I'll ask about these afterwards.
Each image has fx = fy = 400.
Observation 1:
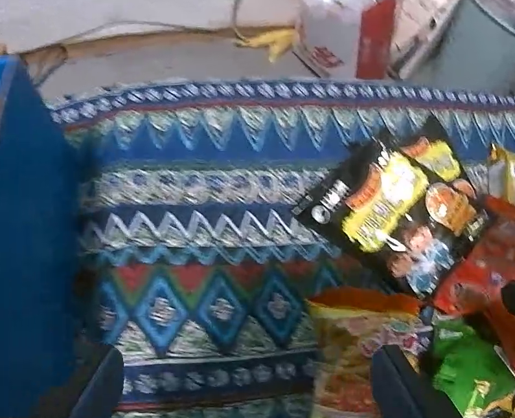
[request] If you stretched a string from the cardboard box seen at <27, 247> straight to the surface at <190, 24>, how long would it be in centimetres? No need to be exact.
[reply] 81 cm
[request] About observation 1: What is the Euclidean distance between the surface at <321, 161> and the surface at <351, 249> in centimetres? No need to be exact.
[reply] 8 cm
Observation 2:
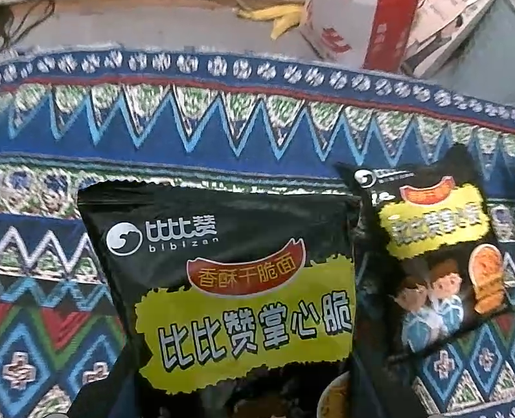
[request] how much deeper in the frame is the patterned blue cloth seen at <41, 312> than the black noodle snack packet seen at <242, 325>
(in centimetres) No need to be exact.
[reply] 5 cm
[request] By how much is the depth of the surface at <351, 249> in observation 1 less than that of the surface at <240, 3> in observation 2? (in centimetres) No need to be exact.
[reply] 51 cm
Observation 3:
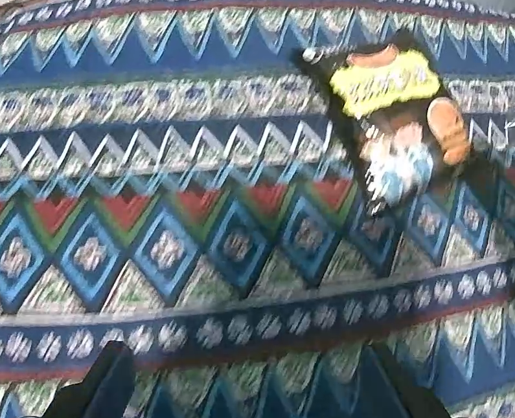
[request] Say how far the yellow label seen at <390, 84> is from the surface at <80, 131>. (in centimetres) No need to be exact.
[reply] 17 cm
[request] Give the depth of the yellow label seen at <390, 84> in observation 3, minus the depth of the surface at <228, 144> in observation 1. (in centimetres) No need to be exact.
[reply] -8 cm
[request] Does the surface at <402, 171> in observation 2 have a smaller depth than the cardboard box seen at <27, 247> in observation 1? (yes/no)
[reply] No
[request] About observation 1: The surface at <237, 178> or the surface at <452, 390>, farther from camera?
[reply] The surface at <237, 178>
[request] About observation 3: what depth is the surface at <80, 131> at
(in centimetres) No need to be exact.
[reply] 19 cm
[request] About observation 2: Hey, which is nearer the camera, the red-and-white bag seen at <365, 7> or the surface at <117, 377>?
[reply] The surface at <117, 377>
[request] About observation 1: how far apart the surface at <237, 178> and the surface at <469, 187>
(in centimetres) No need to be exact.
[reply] 18 cm
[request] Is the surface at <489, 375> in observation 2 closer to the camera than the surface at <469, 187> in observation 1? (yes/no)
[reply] Yes
